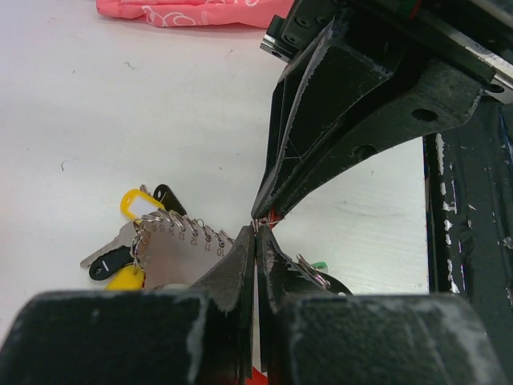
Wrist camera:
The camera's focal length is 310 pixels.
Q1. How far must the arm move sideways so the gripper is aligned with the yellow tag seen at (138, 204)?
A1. Left 9.4 centimetres.

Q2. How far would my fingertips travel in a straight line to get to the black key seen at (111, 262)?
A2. Approx. 12.4 centimetres.

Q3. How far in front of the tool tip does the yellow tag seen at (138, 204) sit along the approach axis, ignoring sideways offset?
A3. Approx. 6.9 centimetres.

